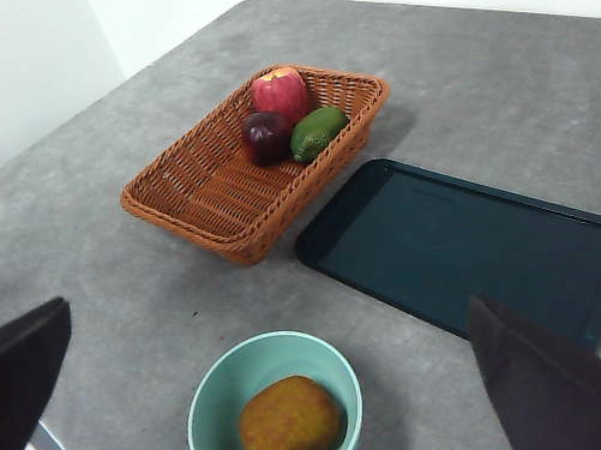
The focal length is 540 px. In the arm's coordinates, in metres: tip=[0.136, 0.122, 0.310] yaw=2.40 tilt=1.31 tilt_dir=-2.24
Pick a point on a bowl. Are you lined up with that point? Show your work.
Bowl: pixel (222, 388)
Where the gripper would land if lowered vertically: below the picture
Offset right in the picture: about -0.109 m
Offset up in the picture: about 0.155 m
Picture right, in the arm's axes = (cos(yaw), sin(yaw)) = (cos(2.40), sin(2.40)) = (-0.737, 0.675)
Picture up, in the arm's axes = (-sin(yaw), cos(yaw)) = (-0.675, -0.737)
Move = offset right * picture right + offset up * picture up = -0.109 * (-0.737, 0.675) + 0.155 * (-0.675, -0.737) = (-0.024, -0.188) m
Target = tip + move = (0.136, 0.122) + (-0.024, -0.188) = (0.112, -0.066) m
Length of the move = sqrt((-0.024)^2 + (-0.188)^2) = 0.190 m
Lined up (within 0.02 m)? 0.190 >= 0.02, so no
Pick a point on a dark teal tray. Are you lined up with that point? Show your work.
Dark teal tray: pixel (475, 244)
Where the gripper would land if lowered vertically: below the picture
Offset right in the picture: about 0.113 m
Offset up in the picture: about 0.279 m
Picture right, in the arm's axes = (cos(yaw), sin(yaw)) = (cos(2.40), sin(2.40)) = (-0.737, 0.675)
Picture up, in the arm's axes = (-sin(yaw), cos(yaw)) = (-0.675, -0.737)
Move = offset right * picture right + offset up * picture up = 0.113 * (-0.737, 0.675) + 0.279 * (-0.675, -0.737) = (-0.272, -0.129) m
Target = tip + move = (0.136, 0.122) + (-0.272, -0.129) = (-0.136, -0.007) m
Length of the move = sqrt((-0.272)^2 + (-0.129)^2) = 0.301 m
Lined up (within 0.02 m)? 0.301 >= 0.02, so no
